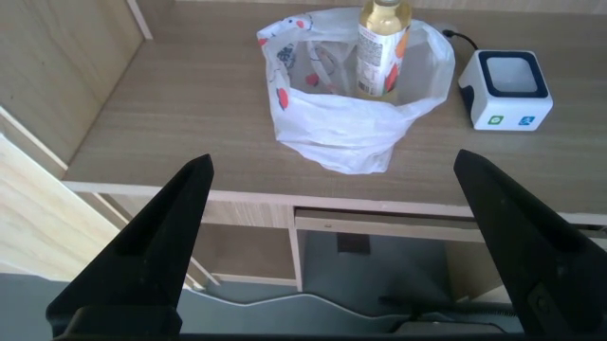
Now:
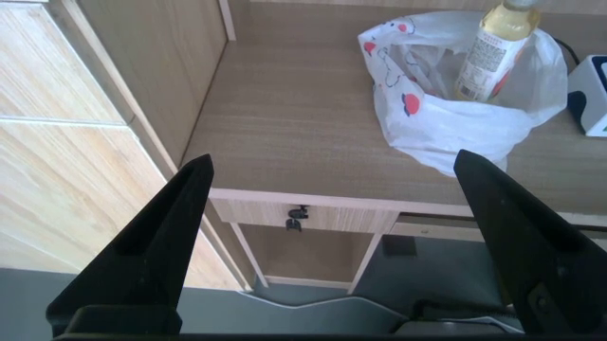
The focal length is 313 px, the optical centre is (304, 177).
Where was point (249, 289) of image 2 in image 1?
[200, 287]
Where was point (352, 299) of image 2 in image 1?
[303, 297]
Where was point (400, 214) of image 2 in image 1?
[295, 208]
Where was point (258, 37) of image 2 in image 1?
[175, 36]
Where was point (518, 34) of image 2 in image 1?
[388, 28]
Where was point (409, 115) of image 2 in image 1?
[283, 109]
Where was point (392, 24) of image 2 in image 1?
[290, 20]
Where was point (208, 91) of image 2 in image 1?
[114, 89]
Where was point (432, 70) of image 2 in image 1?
[338, 66]
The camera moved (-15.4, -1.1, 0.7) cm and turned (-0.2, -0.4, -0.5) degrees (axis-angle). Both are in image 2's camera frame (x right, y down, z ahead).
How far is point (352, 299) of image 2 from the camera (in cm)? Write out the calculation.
Match in image 1: (303, 297)
Lens distortion: small
Corrected for the turn = (303, 297) rotated by (0.2, 0.4, 0.5) degrees = (304, 296)
Parallax in x = 304 - 352 = -48 px
Pixels from centre = 304 - 304 = 0 px
Depth = (focal length * move right - pixels from centre * move ahead) / parallax = (313 * (-15.4) - 0 * 0.7) / (-48) = (-4820.2 - 0) / (-48) = -4820.2 / (-48) = 100.4 cm
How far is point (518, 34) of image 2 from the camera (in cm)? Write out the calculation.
Match in image 1: (388, 28)
Lens distortion: small
Corrected for the turn = (388, 28) rotated by (0.2, 0.4, 0.5) degrees = (392, 27)
Parallax in x = 392 - 518 = -126 px
Pixels from centre = 392 - 304 = 88 px
Depth = (focal length * move right - pixels from centre * move ahead) / parallax = (313 * (-15.4) - 88 * 0.7) / (-126) = (-4820.2 - 61.6) / (-126) = -4881.8 / (-126) = 38.7 cm
